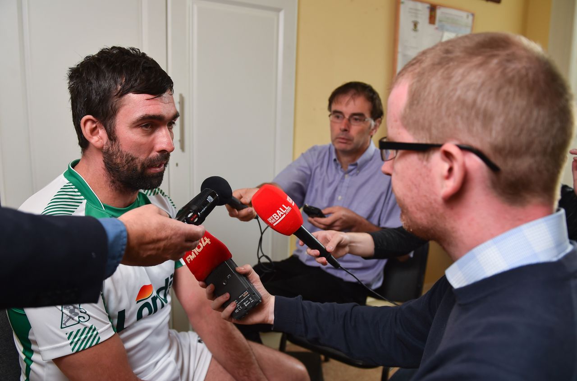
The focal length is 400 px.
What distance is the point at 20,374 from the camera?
1174mm

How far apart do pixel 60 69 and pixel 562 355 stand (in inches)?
91.5

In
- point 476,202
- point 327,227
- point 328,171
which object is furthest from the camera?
point 328,171

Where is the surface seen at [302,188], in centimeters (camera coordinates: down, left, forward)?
(-1, -9, 250)

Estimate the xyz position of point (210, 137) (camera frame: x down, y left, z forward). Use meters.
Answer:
(-0.33, 0.49, 2.49)

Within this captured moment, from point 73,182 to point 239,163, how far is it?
4.67 ft

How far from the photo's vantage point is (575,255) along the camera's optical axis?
28.0 inches

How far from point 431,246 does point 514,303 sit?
298 cm

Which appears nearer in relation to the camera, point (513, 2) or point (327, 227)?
point (327, 227)

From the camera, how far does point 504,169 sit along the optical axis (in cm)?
70

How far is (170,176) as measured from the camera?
2.40m

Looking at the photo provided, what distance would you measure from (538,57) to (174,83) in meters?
1.99

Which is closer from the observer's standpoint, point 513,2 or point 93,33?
point 93,33

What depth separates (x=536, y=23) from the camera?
353cm

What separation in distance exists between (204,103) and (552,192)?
206cm

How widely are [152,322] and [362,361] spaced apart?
881mm

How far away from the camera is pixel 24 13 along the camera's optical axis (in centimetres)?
196

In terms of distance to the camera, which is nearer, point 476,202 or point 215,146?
point 476,202

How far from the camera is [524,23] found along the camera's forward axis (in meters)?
3.62

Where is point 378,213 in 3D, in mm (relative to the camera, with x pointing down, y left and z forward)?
(134, -516, 2285)

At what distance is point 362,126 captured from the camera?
7.78ft

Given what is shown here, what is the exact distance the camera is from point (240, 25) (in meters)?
2.49

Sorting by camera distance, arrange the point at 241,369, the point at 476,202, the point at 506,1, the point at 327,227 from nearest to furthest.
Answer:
the point at 476,202
the point at 241,369
the point at 327,227
the point at 506,1
